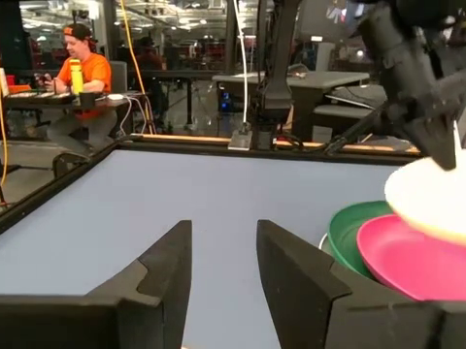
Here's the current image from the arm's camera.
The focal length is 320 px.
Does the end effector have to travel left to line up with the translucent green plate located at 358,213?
No
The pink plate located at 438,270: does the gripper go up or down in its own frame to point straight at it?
Down
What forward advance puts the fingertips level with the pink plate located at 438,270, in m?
0.187 m
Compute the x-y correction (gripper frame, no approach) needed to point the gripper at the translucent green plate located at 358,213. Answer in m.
Right: 0.207 m; down: 0.131 m
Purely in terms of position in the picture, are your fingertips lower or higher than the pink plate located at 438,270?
Higher
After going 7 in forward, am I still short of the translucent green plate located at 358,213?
Yes
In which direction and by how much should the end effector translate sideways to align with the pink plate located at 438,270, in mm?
Right: 255 mm
